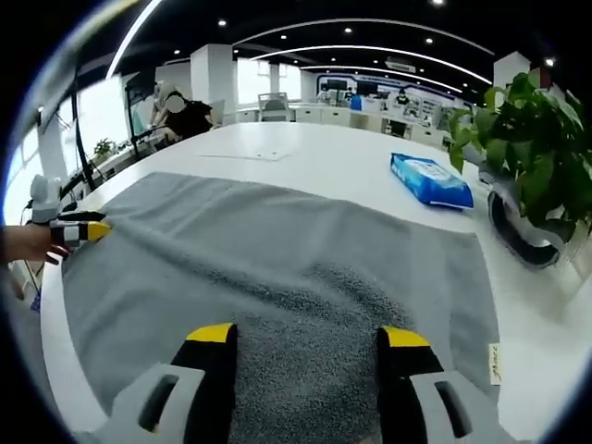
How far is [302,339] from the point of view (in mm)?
109

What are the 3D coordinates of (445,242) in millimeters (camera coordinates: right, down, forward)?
(154, 6, 175)

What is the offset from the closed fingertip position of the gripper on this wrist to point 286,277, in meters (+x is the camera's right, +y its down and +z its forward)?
(-0.025, -0.024, 0.019)

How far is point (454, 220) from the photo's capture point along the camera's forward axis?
22.2 centimetres

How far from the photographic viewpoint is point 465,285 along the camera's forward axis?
13.3 cm

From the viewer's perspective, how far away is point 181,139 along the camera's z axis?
4.979 ft

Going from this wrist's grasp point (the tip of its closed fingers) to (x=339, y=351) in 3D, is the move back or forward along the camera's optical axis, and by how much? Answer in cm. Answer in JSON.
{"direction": "back", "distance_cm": 2.5}

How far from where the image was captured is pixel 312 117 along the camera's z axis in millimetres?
2246

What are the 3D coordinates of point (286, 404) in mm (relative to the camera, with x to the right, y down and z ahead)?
(-10, 88, 75)

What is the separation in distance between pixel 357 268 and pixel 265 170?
263 mm

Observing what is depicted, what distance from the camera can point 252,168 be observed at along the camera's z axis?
346 mm

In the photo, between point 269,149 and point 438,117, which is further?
point 438,117

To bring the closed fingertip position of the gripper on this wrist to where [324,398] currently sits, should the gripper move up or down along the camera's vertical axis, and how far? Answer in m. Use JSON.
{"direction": "down", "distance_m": 0.032}

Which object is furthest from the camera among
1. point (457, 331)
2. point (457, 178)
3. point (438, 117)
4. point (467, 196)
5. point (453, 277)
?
point (438, 117)

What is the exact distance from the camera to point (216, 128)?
69.58 inches

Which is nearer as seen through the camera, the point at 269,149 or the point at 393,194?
the point at 393,194

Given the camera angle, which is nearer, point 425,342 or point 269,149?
point 425,342

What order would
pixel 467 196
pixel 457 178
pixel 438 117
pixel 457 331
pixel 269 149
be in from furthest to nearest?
1. pixel 438 117
2. pixel 269 149
3. pixel 457 178
4. pixel 467 196
5. pixel 457 331

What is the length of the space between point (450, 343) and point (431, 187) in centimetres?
21.9

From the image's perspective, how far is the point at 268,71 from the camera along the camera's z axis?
4339mm

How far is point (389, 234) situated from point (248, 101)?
5.848m

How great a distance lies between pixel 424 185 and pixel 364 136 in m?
0.499

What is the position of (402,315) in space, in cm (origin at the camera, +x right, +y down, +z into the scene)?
(6.8, 5.4, 11.6)

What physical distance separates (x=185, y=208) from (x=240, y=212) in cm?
9.2

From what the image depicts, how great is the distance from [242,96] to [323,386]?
5835 mm

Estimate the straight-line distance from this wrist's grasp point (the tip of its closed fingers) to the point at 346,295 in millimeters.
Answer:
24

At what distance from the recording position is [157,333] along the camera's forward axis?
101 millimetres
